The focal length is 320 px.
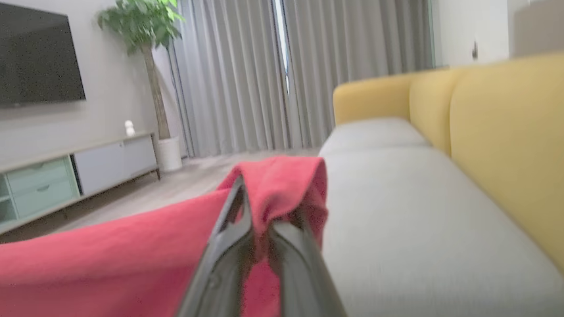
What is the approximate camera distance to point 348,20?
341.2cm

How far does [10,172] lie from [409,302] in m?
2.204

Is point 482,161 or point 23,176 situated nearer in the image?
point 482,161

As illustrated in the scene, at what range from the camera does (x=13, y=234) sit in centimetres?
197.9

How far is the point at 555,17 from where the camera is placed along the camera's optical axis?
1.127m

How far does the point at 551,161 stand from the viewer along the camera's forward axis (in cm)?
61.8

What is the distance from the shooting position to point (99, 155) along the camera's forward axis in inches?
94.05

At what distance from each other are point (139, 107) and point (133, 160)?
87.3 centimetres

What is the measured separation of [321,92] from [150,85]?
1944 millimetres

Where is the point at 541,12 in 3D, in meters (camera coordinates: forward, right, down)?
(1.220, 0.957, -0.539)

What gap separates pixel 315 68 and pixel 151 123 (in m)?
1.935

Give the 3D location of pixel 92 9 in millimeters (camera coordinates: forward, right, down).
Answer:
(2876, -1777, -1403)

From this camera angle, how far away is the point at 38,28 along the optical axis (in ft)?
7.353

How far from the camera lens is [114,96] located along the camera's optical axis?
3.053 metres

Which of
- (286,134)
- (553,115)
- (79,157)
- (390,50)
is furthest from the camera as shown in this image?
(286,134)

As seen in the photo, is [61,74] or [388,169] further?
[61,74]

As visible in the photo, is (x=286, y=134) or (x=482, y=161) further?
(x=286, y=134)

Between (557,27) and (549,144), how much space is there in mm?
784

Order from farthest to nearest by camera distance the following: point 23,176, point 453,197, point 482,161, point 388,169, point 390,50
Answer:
point 390,50, point 23,176, point 388,169, point 482,161, point 453,197

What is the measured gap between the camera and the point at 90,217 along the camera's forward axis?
7.305 ft

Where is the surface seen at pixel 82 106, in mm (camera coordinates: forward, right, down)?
(2687, -1739, -454)

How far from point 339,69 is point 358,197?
9.443ft

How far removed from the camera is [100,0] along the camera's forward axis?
117.34 inches
